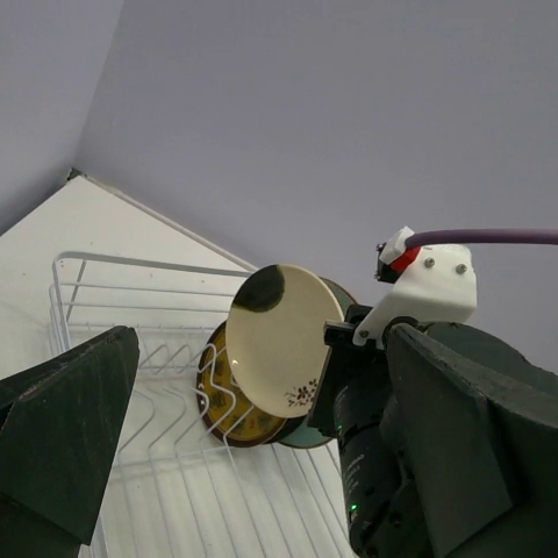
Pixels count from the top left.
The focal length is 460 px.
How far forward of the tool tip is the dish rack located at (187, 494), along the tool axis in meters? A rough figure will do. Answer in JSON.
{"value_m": 0.04}
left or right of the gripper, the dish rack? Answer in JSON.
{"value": "left"}
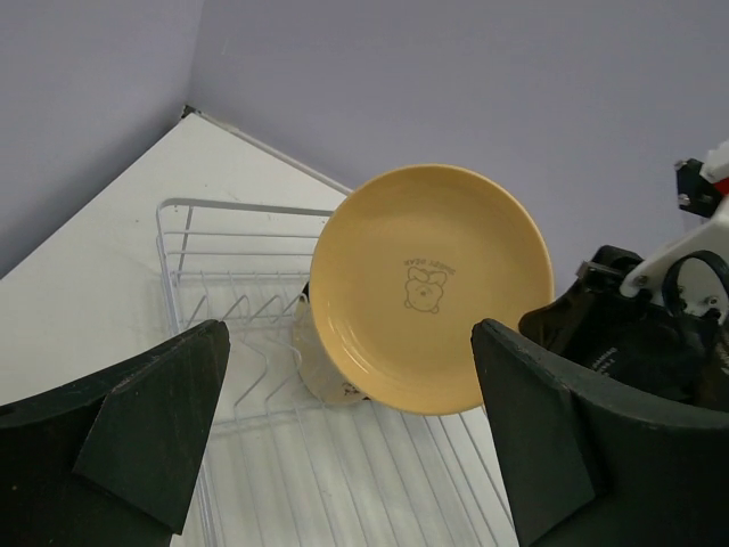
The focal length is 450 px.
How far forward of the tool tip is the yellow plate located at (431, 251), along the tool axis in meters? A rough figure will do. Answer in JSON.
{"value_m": 0.16}
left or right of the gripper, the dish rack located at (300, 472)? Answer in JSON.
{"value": "left"}
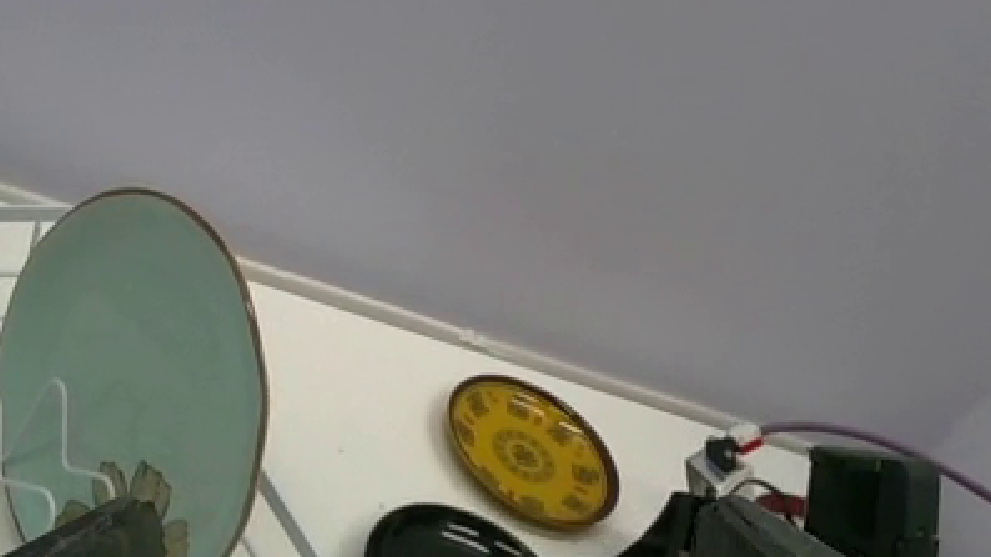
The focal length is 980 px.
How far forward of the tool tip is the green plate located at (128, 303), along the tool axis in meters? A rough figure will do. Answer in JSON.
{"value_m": 0.23}
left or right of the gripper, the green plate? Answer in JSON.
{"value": "left"}
